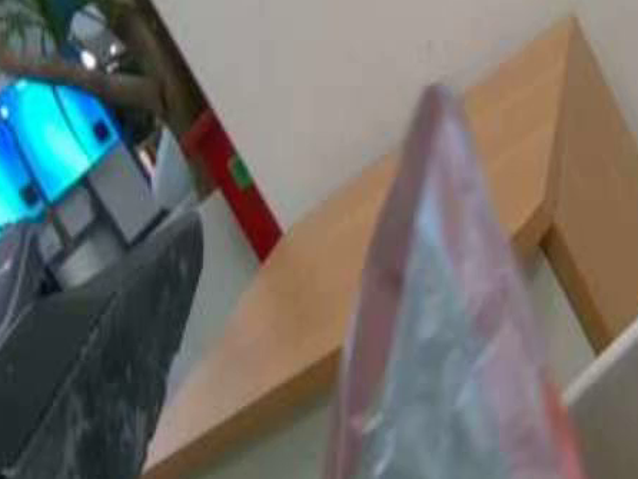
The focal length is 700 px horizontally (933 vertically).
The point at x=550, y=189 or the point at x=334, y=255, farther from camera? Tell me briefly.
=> Farther: the point at x=334, y=255
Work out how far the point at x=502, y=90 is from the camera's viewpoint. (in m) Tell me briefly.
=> Maybe 0.636 m.
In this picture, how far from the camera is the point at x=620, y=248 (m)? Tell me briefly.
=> About 0.491 m from the camera.
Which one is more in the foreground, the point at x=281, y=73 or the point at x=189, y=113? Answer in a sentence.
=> It's the point at x=281, y=73.
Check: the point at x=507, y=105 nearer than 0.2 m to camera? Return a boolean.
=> False
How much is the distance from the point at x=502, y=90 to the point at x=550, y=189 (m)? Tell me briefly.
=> 0.245 m or so.
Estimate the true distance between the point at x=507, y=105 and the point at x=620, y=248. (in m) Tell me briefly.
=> Somewhere around 0.148 m.
